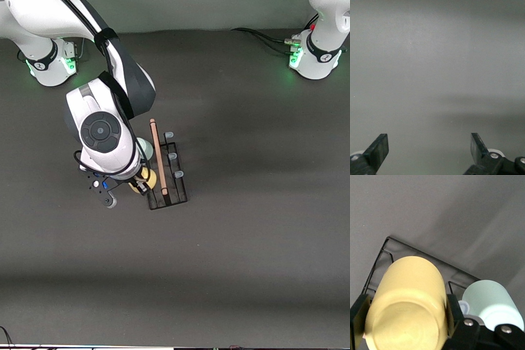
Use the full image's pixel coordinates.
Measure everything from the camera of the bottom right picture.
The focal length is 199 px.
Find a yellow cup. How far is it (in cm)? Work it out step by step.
Position in the image: (407, 312)
Opposite edges: (369, 307), (446, 307)
Size in the image = 446 - 369 = 77 px
Real size ≈ 5.3 cm
Distance from the camera = focal length * real size / size in the image = 199 * 5.3 / 77 = 13.7 cm
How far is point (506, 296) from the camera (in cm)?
26.8
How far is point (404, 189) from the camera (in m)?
0.350
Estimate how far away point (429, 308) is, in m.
0.130
